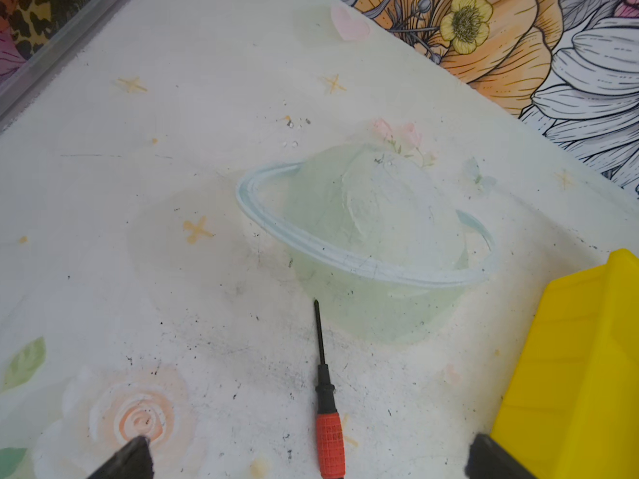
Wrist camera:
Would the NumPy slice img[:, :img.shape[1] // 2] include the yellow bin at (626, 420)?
no
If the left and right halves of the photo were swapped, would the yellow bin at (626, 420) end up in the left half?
yes
